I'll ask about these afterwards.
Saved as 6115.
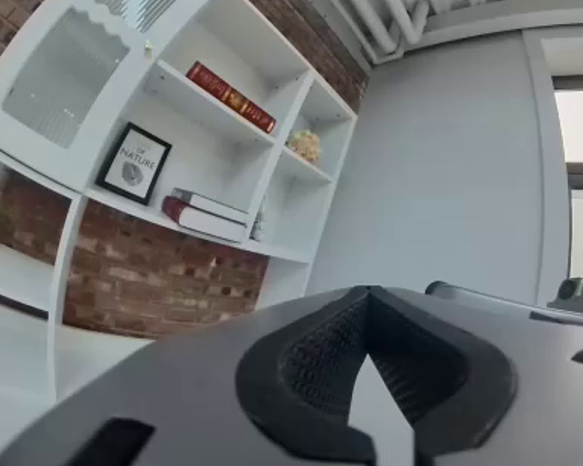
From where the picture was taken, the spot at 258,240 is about 28.3 inches away.
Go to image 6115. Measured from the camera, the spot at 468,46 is 30.1 inches away.
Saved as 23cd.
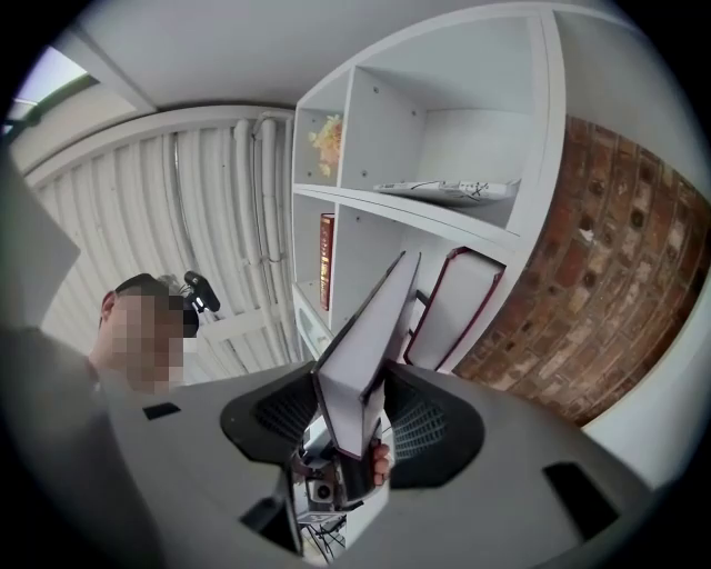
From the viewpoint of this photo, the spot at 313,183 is 21.2 inches away.
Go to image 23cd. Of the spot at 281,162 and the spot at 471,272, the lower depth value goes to the spot at 471,272.
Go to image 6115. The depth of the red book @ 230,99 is 21.6 inches.
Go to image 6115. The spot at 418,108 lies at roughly 37.4 inches from the camera.
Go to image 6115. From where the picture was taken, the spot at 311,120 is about 39.2 inches away.
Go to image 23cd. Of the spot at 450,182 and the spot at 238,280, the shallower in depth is the spot at 450,182.
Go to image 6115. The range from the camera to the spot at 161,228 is 31.9 inches.
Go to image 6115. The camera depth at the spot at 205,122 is 27.3 inches.
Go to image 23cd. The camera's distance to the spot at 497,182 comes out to 9.9 inches.
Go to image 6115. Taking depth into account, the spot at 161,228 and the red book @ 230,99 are 19.9 inches apart.
